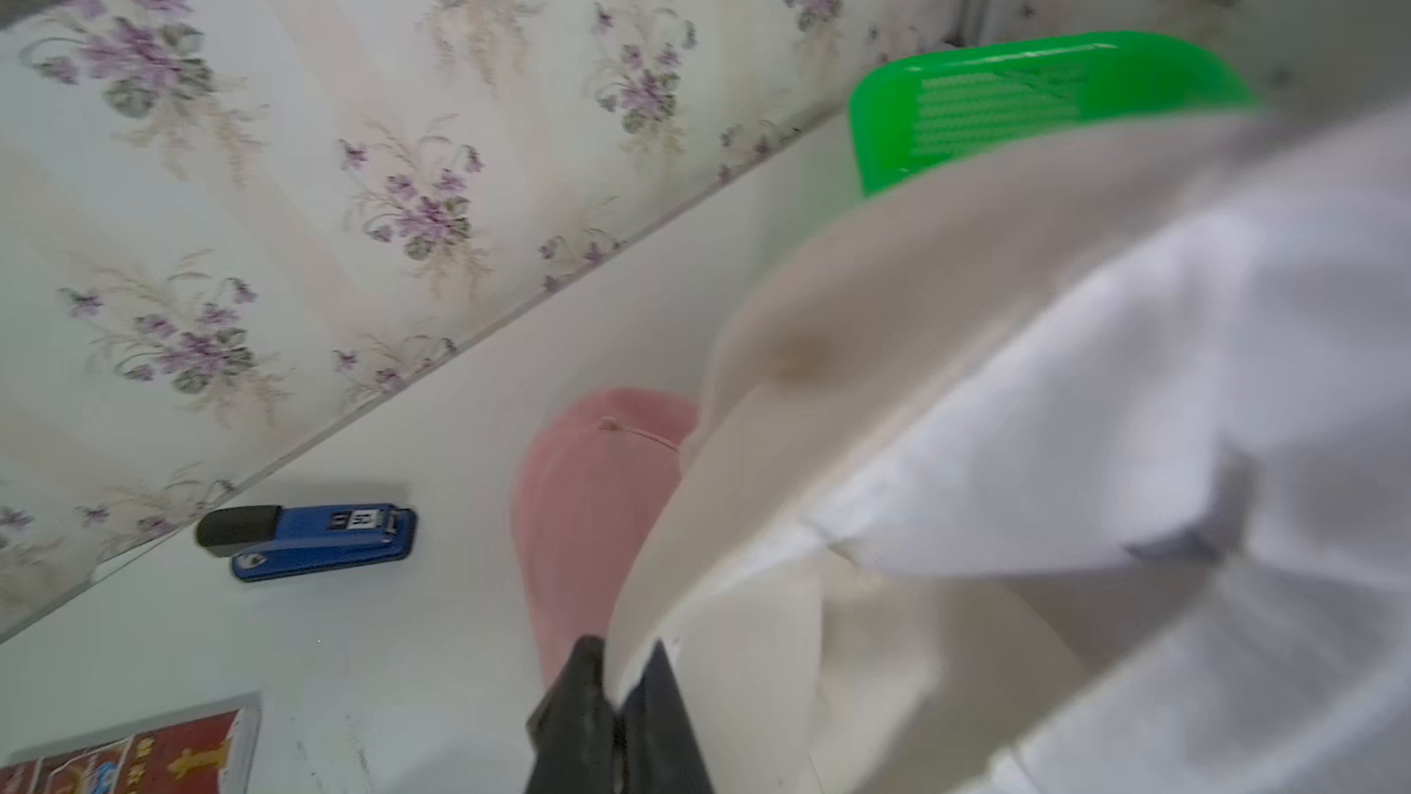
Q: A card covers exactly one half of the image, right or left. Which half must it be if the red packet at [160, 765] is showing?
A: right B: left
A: A: right
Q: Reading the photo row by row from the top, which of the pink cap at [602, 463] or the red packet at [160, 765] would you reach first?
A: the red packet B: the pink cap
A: B: the pink cap
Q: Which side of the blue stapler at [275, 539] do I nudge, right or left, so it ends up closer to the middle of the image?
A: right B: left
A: B: left
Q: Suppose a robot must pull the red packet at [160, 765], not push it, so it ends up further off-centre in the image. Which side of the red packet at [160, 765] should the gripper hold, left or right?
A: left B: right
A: A: left
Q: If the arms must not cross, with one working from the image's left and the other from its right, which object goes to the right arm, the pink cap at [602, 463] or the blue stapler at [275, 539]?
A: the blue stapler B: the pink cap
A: B: the pink cap
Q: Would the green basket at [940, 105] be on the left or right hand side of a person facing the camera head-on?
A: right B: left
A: B: left
